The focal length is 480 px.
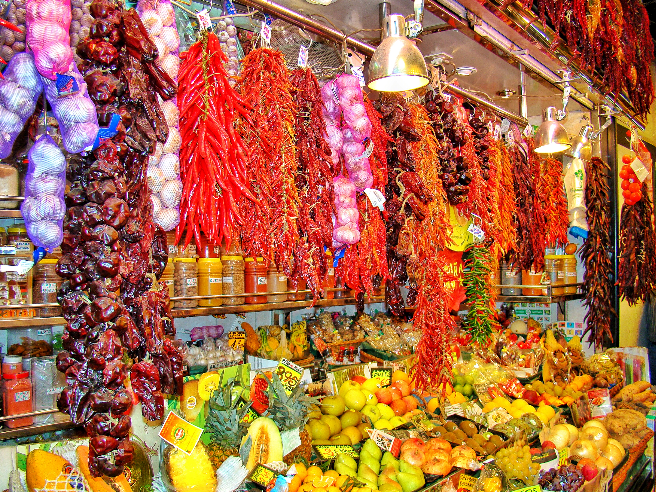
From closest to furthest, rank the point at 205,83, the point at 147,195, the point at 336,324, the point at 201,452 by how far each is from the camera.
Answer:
the point at 147,195 < the point at 205,83 < the point at 201,452 < the point at 336,324

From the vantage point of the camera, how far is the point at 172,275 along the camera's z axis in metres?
3.11

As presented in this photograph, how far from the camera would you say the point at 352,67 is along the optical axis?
2.41 m

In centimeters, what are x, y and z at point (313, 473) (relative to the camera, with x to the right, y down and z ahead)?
(-7, 116, 246)

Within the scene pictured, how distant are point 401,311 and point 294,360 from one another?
5.21 ft

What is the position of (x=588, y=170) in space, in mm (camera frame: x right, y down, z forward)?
(2810, -814, 5215)

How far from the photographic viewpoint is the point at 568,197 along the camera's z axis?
15.8ft

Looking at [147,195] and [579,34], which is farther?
[579,34]

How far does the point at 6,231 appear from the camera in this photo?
2744mm

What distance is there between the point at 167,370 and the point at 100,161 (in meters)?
0.67

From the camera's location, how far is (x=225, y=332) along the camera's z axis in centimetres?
411

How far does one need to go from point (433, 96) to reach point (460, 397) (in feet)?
7.75

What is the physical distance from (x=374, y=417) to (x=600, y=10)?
395 centimetres

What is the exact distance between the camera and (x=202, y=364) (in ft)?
11.3

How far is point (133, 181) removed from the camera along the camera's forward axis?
4.78 ft

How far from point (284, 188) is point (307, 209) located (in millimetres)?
184

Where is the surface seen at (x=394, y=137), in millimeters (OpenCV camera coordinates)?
(376, -615, 2744)

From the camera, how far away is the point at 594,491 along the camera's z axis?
9.70ft

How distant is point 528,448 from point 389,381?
119 centimetres

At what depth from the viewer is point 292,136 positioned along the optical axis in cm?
209

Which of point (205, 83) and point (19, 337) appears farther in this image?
point (19, 337)

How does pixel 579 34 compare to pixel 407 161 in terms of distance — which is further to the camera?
pixel 579 34

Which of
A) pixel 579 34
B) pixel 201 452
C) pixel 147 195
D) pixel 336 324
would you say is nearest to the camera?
pixel 147 195
